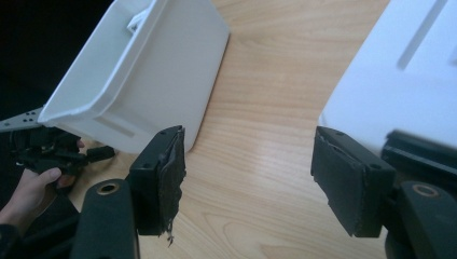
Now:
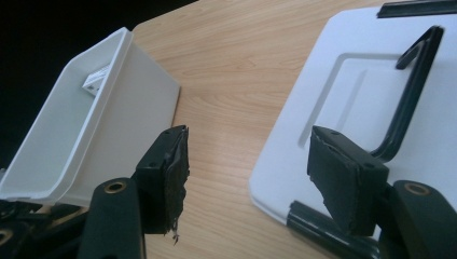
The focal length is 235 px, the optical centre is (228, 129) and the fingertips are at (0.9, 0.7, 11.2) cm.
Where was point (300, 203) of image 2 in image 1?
[402, 133]
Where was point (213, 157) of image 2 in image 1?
[269, 98]
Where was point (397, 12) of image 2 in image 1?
out of view
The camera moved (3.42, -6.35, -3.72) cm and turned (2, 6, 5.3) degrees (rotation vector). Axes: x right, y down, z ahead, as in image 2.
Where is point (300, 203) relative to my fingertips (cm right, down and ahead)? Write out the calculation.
Same point in image 1: (402, 133)
Lens distortion: small
With the camera's turn undone = (402, 133) rotated by (-2, -6, -5.3) degrees = (367, 127)
Shift in y = 127 - 203 = -76 px
Pixels from centre = 127 - 129 = -2 px
Depth = (focal length * move down - pixels from centre * move ahead) / shift = (235 * (-6.35) - (-2) * (-3.72)) / (-76) = (-1492.25 - 7.44) / (-76) = -1499.69 / (-76) = 19.7 cm
Right of the camera = (x - centre x) * depth / focal length = (300 - 228) * 19.7 / 235 = 6.0 cm
Down from the camera = (y - centre y) * depth / focal length = (203 - 129) * 19.7 / 235 = 6.2 cm
Offset = (right, down, depth) - fingertips = (6.0, 6.2, 19.7) - (0.9, 0.7, 11.2) = (5.1, 5.5, 8.5) cm
Between the fingers? no
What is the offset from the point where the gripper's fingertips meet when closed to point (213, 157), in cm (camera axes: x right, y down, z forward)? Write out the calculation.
Same point in image 1: (269, 98)
Lens distortion: small
With the camera's turn undone = (269, 98) rotated by (-2, -6, -5.3) degrees = (241, 104)
Shift in y = 104 - 157 = -53 px
Pixels from centre = 104 - 129 = -25 px
Depth = (focal length * move down - pixels from centre * move ahead) / shift = (235 * (-6.35) - (-25) * (-3.72)) / (-53) = (-1492.25 - 93) / (-53) = -1585.25 / (-53) = 29.9 cm
Right of the camera = (x - centre x) * depth / focal length = (213 - 228) * 29.9 / 235 = -1.9 cm
Down from the camera = (y - centre y) * depth / focal length = (157 - 129) * 29.9 / 235 = 3.6 cm
Offset = (right, down, depth) - fingertips = (-1.9, 3.6, 29.9) - (0.9, 0.7, 11.2) = (-2.8, 2.9, 18.7) cm
Between the fingers? no
